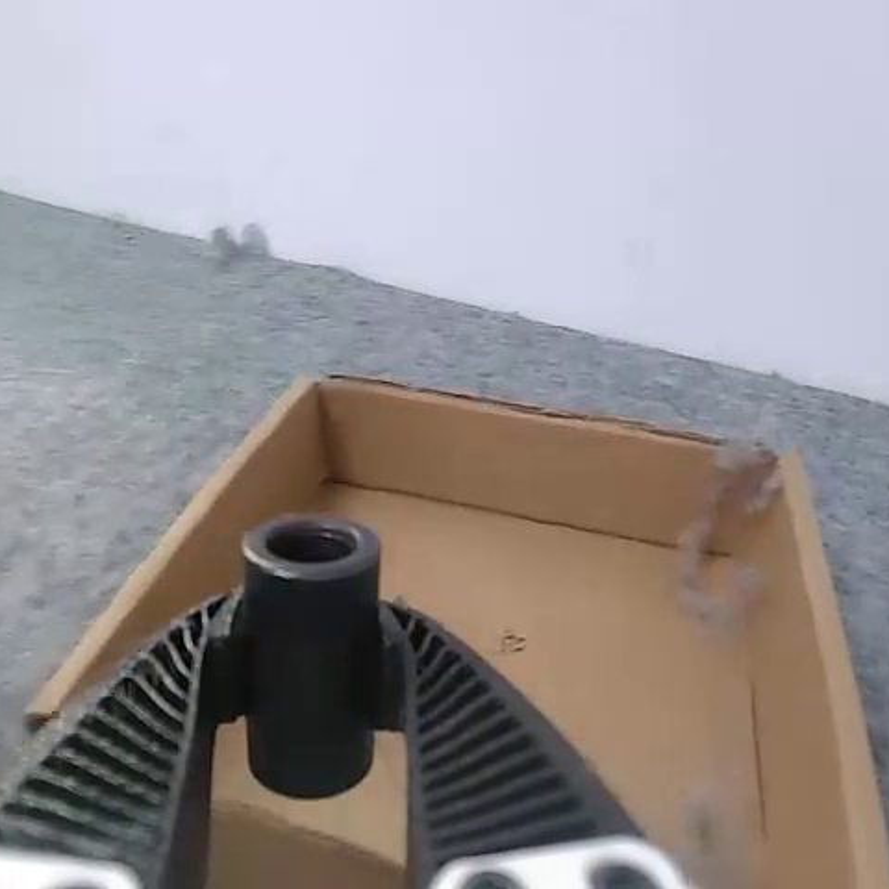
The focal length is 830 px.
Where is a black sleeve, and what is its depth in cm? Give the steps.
Position in the image: (308, 676)
Edge pixels: (245, 657), (384, 657)
Apparent size = 384 - 245 = 139 px
Physical size ≈ 1.9 cm
Distance = focal length × physical size / apparent size = 830 × 1.9 / 139 = 11.3 cm
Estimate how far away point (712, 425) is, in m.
0.383
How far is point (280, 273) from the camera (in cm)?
50.5
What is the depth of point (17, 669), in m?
0.244
